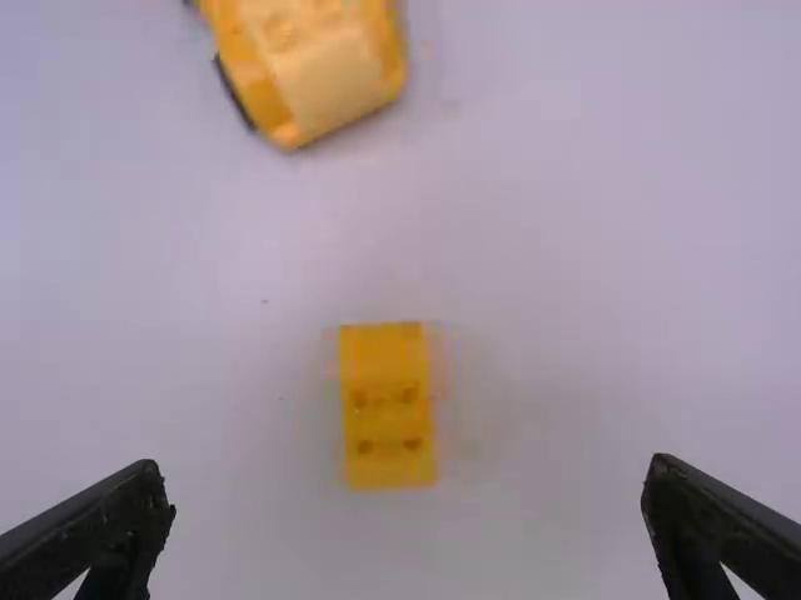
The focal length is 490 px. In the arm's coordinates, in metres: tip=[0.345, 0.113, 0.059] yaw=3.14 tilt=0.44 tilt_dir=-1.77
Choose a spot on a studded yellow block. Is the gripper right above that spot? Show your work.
Studded yellow block: pixel (384, 374)
Where the gripper would land: (386, 404)
Offset right in the picture ≈ 0.000 m
Offset up in the picture ≈ 0.010 m
Picture right, in the arm's axes = (cos(yaw), sin(yaw)) = (cos(3.14), sin(3.14)) = (-1.000, 0.002)
Picture up, in the arm's axes = (-sin(yaw), cos(yaw)) = (-0.002, -1.000)
Move = offset right × picture right + offset up × picture up = 0.000 × (-1.000, 0.002) + 0.010 × (-0.002, -1.000) = (0.000, -0.010) m
Target = tip + move = (0.345, 0.113) + (0.000, -0.010) = (0.345, 0.103) m
Distance to move = √(0.000² + (-0.010)²) = 0.010 m
Lined up (within 0.02 m)? 0.010 < 0.02, so yes
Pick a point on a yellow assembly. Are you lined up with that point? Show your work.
Yellow assembly: pixel (307, 65)
Where the gripper would land: (386, 404)
Offset right in the picture ≈ -0.023 m
Offset up in the picture ≈ 0.106 m
Picture right, in the arm's axes = (cos(yaw), sin(yaw)) = (cos(3.14), sin(3.14)) = (-1.000, 0.002)
Picture up, in the arm's axes = (-sin(yaw), cos(yaw)) = (-0.002, -1.000)
Move = offset right × picture right + offset up × picture up = -0.023 × (-1.000, 0.002) + 0.106 × (-0.002, -1.000) = (0.023, -0.106) m
Target = tip + move = (0.345, 0.113) + (0.023, -0.106) = (0.368, 0.007) m
Distance to move = √(0.023² + (-0.106)²) = 0.108 m
Lined up (within 0.02 m)? 0.108 ≥ 0.02, so no
